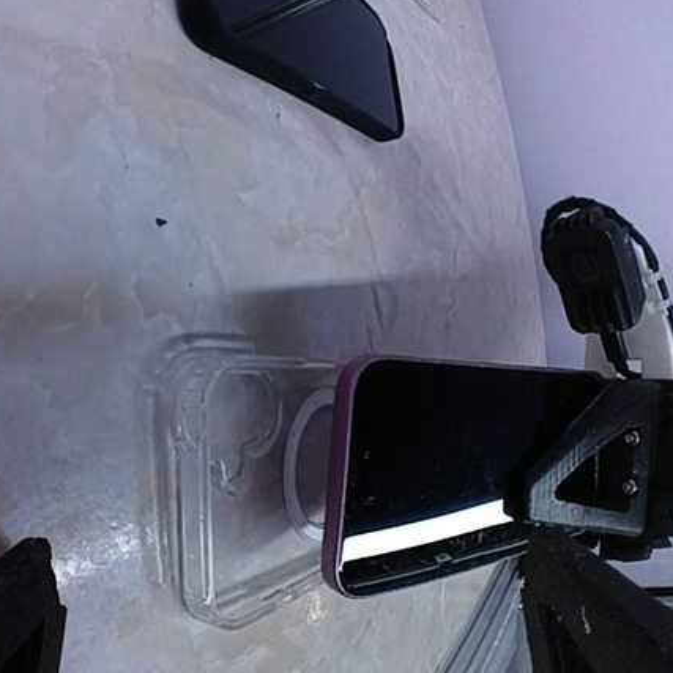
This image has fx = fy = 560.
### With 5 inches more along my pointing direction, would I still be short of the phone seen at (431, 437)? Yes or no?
No.

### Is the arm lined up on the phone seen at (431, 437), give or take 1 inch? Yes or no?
No.

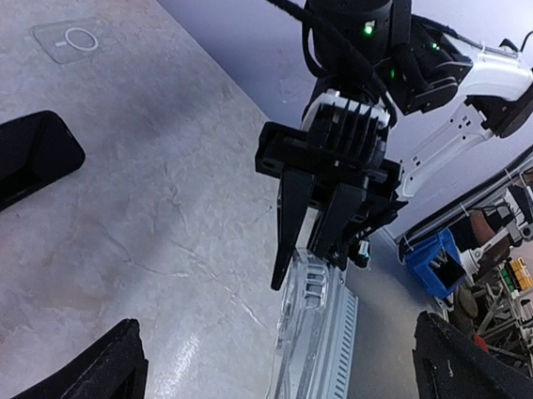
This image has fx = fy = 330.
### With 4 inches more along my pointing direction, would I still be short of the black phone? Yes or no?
Yes.

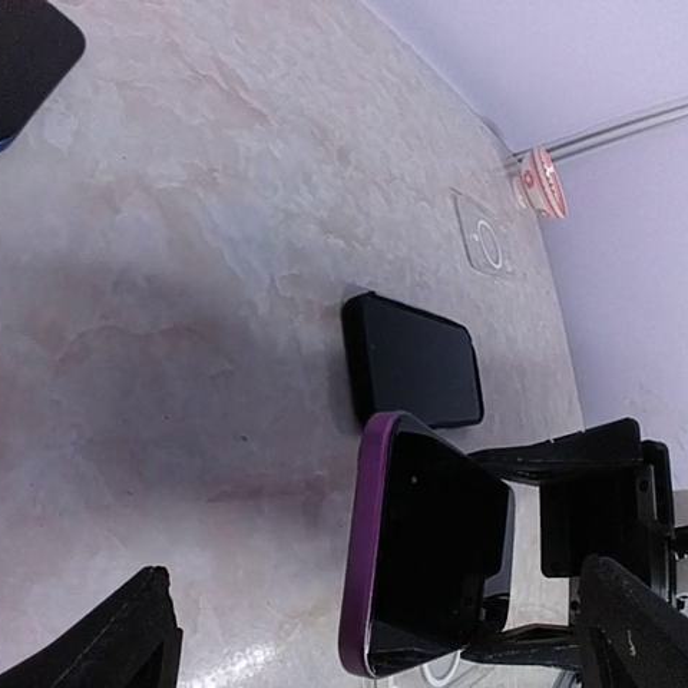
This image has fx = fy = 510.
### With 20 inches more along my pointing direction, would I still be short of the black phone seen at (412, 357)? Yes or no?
No.

